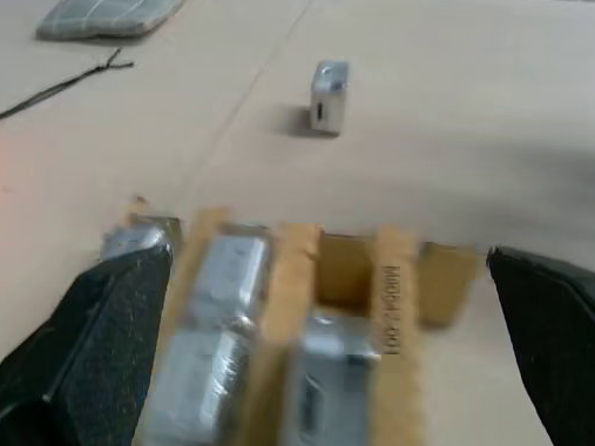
**I'd like the distance from the camera to the spot at pixel [257, 401]. (in inches)**
About 6.1 inches from the camera.

**distance from the spot at pixel [410, 428] to the spot at pixel [190, 205] (inches)?**
Around 7.2 inches.

**I need the actual distance from the spot at pixel [292, 96] to the spot at pixel [257, 401], not the on-screen one. (in inches)**
They're about 10.8 inches apart.

**In this image, which is closer: the spot at pixel [190, 205] or the spot at pixel [292, 96]?**
The spot at pixel [190, 205] is in front.

**Give me the range from the camera to the spot at pixel [195, 225]. (in inches)**
Depth: 8.6 inches.

**What depth does the camera see the spot at pixel [308, 159] at (inches)?**
Somewhere near 12.5 inches.

**Range to the spot at pixel [357, 267] (inches)?**
That's 8.2 inches.

